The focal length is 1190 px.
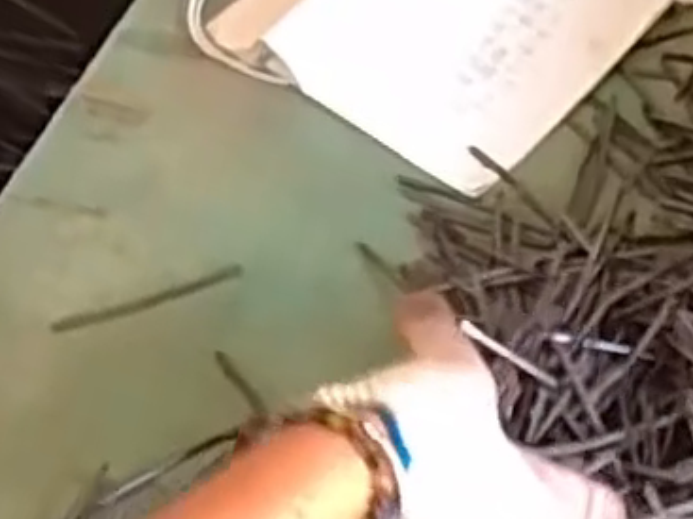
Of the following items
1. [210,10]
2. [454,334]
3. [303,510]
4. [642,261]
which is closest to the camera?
[303,510]

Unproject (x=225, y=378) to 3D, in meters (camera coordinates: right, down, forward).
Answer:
(-0.057, 0.058, 0.593)

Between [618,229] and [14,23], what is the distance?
1.009 meters

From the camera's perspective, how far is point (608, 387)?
514mm

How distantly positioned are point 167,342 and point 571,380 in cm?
21.1

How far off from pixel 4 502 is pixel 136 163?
22.0 cm

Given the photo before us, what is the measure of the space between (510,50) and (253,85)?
0.156m

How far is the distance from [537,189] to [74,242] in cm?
24.9

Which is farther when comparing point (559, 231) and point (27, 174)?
point (27, 174)

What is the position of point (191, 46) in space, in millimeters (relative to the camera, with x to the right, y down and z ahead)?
(-93, -132, 764)

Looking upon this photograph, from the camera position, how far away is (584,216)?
2.085 feet

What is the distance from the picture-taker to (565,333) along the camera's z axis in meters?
0.565

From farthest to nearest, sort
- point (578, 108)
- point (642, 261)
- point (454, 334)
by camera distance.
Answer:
1. point (578, 108)
2. point (642, 261)
3. point (454, 334)

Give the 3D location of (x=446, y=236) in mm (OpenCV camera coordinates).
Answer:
(53, -12, 635)

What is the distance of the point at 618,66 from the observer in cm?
70.2

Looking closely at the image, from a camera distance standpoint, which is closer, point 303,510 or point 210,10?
point 303,510

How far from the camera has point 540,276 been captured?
59.2 centimetres

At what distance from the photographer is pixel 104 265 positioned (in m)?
0.657

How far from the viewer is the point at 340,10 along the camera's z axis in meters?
0.728

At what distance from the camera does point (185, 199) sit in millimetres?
687

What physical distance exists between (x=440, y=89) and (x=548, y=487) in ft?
1.109

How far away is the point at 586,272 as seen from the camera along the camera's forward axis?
1.918ft

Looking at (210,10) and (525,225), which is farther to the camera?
(210,10)
